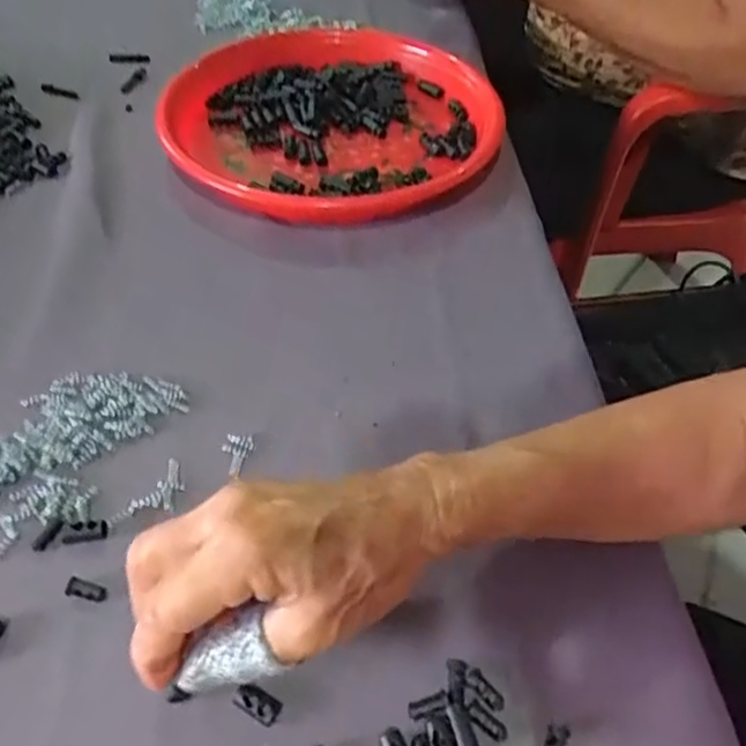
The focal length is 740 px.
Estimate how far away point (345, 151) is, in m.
0.548
